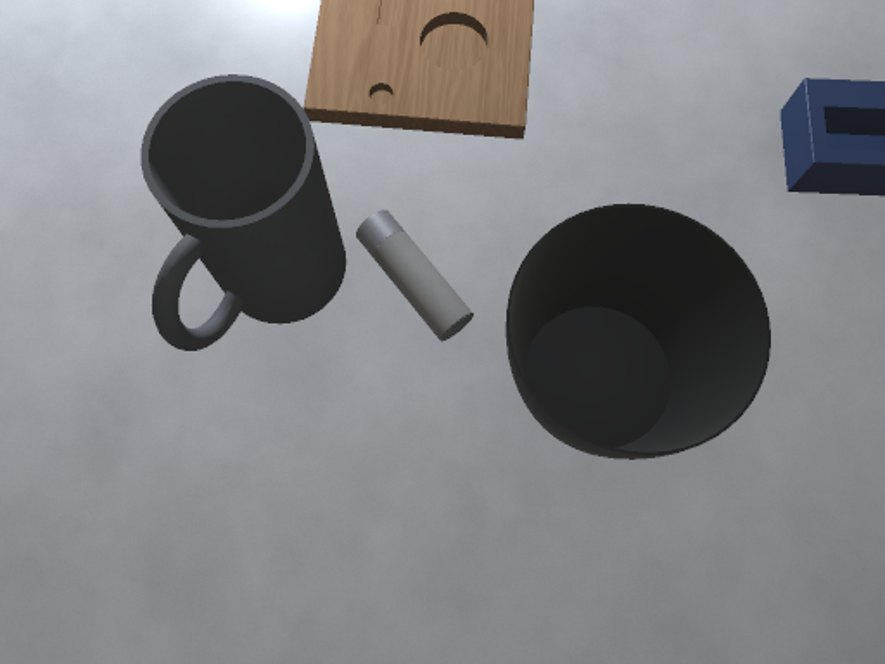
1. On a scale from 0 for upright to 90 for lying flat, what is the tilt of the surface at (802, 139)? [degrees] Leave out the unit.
1
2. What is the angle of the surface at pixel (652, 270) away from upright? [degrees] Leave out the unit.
11
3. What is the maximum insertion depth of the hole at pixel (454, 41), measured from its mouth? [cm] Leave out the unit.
1
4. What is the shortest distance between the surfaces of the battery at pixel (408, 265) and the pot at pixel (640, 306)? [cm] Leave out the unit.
3
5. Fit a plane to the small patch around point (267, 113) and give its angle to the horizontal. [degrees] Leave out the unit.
90
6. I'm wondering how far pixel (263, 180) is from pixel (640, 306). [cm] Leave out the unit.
19
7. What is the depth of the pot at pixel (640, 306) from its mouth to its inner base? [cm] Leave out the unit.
8
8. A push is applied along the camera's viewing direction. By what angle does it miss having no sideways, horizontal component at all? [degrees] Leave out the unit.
17
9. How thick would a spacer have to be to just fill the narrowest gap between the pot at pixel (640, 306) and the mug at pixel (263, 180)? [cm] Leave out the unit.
8
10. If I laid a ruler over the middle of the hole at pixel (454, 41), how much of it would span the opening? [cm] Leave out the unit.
4
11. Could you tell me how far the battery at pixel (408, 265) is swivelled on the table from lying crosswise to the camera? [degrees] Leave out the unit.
52
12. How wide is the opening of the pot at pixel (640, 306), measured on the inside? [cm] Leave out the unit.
10
